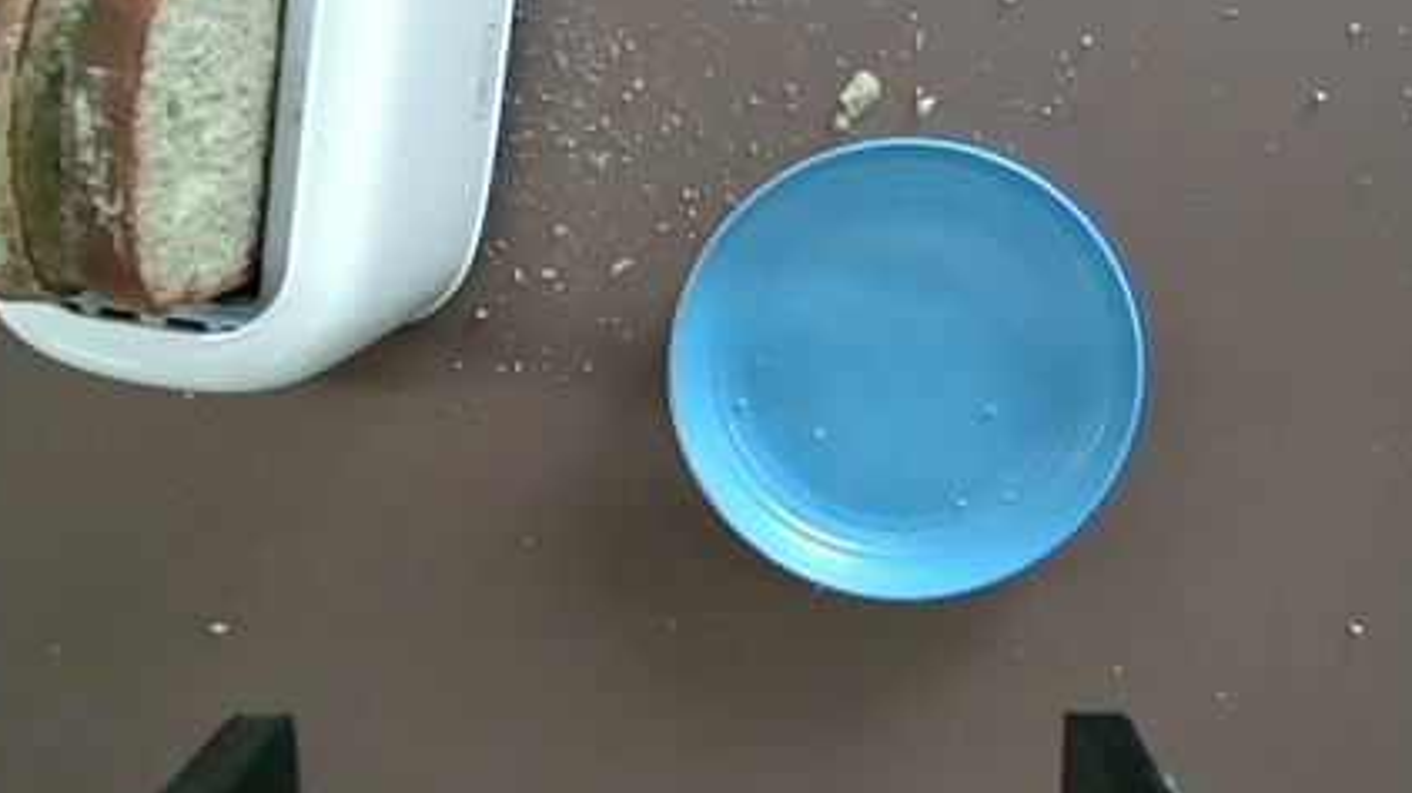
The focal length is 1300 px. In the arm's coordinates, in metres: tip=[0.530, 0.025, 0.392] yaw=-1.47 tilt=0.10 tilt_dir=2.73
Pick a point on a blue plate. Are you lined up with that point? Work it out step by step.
Blue plate: at (908, 329)
Going straight down, the gripper lands at: (788, 237)
Error right in the image ≈ 0.050 m
Error up in the image ≈ -0.041 m
Image right, in the arm's axes = (cos(yaw), sin(yaw)) = (cos(-1.47), sin(-1.47)) = (0.101, -0.995)
Image up, in the arm's axes = (-sin(yaw), cos(yaw)) = (0.995, 0.101)
Move = error right * image right + error up * image up = 0.050 * (0.101, -0.995) + (-0.041) * (0.995, 0.101) = (-0.036, -0.054) m
New position = tip + move = (0.530, 0.025) + (-0.036, -0.054) = (0.494, -0.029) m
Distance to move = sqrt((-0.036)^2 + (-0.054)^2) = 0.065 m
Lined up (within 0.02 m)? 0.065 >= 0.02, so no
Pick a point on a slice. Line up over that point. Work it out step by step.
Slice: at (179, 35)
Going straight down, the gripper lands at: (788, 237)
Error right in the image ≈ -0.154 m
Error up in the image ≈ 0.090 m
Image right, in the arm's axes = (cos(yaw), sin(yaw)) = (cos(-1.47), sin(-1.47)) = (0.101, -0.995)
Image up, in the arm's axes = (-sin(yaw), cos(yaw)) = (0.995, 0.101)
Move = error right * image right + error up * image up = -0.154 * (0.101, -0.995) + 0.090 * (0.995, 0.101) = (0.074, 0.162) m
New position = tip + move = (0.530, 0.025) + (0.074, 0.162) = (0.604, 0.187) m
Distance to move = sqrt(0.074^2 + 0.162^2) = 0.178 m
Lined up before the move (within 0.02 m)? 0.178 >= 0.02, so no
